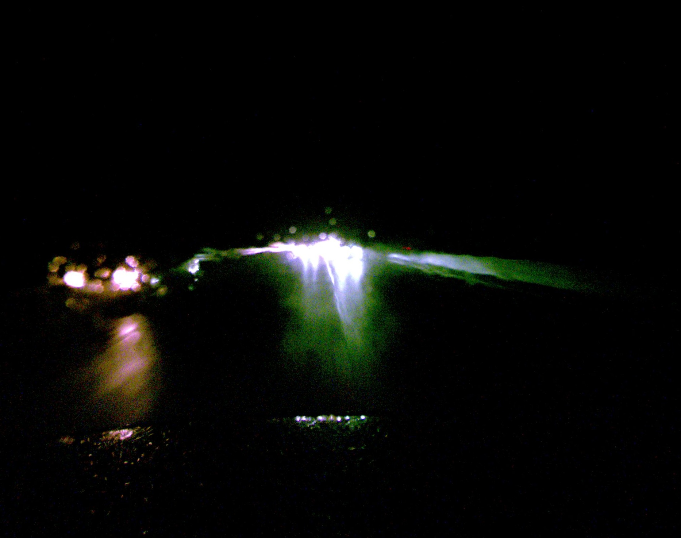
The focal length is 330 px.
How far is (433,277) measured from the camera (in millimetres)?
14499

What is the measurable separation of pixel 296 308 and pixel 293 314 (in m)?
0.52

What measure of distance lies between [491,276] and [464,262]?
208 centimetres

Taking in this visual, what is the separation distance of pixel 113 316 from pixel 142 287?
3.08 feet

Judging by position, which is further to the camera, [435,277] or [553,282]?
[435,277]

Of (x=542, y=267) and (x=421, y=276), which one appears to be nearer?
(x=542, y=267)

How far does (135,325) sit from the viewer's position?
7.41m

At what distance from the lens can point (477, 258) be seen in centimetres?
1346

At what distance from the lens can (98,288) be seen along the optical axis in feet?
25.6

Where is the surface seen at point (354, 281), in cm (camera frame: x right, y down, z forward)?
(55, 51, 1371)

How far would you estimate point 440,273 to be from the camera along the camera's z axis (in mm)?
15762

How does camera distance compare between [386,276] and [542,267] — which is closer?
[542,267]

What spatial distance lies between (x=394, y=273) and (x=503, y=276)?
6.76 metres

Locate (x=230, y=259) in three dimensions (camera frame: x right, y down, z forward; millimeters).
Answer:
(-12134, -1006, 35883)

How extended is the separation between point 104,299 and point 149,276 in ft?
4.25

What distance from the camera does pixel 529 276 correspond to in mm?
9389

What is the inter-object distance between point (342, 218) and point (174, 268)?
8.65 m

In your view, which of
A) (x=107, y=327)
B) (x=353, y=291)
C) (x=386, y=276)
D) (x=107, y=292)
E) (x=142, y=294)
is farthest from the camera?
(x=386, y=276)

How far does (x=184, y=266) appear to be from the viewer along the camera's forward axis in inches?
436

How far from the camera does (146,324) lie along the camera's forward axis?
23.4ft

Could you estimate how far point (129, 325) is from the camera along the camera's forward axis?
7.33m

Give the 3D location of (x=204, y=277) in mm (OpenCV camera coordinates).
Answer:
(-7249, 457, 17314)

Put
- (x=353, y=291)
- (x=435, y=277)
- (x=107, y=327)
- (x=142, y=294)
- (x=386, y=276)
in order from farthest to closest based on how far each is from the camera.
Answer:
(x=386, y=276), (x=435, y=277), (x=353, y=291), (x=142, y=294), (x=107, y=327)
